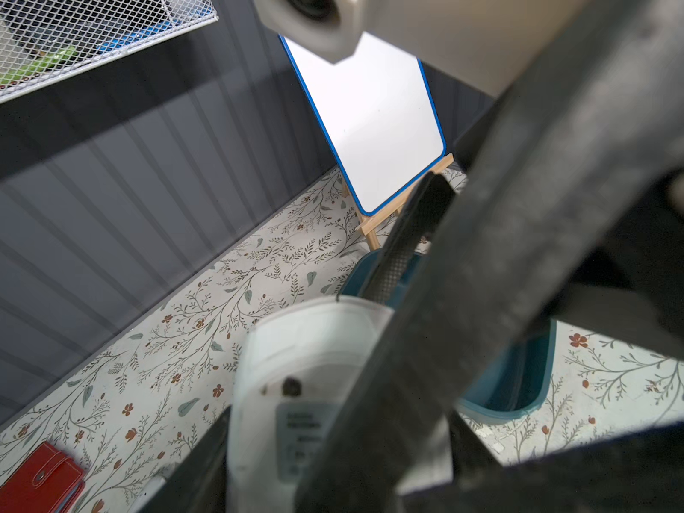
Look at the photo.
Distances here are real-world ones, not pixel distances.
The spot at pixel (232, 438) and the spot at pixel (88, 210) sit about 545 mm from each other.
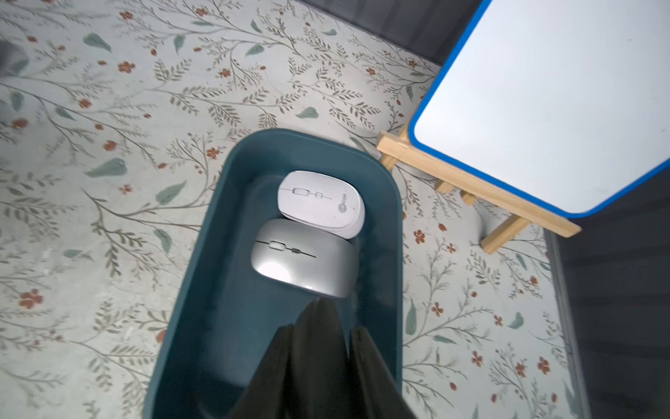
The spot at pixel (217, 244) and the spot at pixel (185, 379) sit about 95 mm from each other.
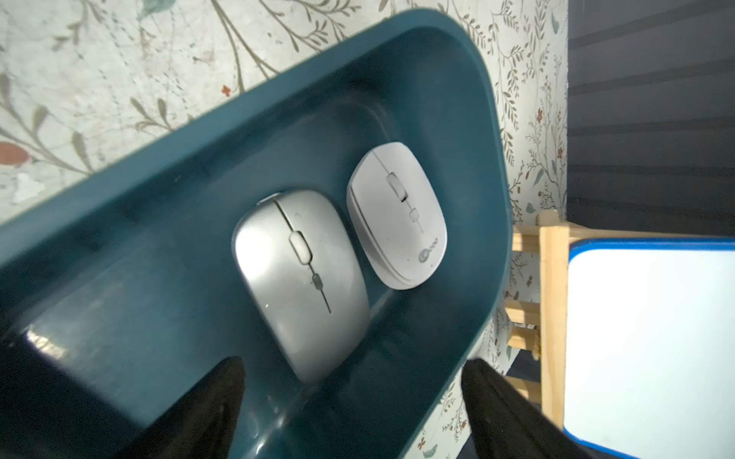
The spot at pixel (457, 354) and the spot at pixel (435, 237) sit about 66 mm from each other.
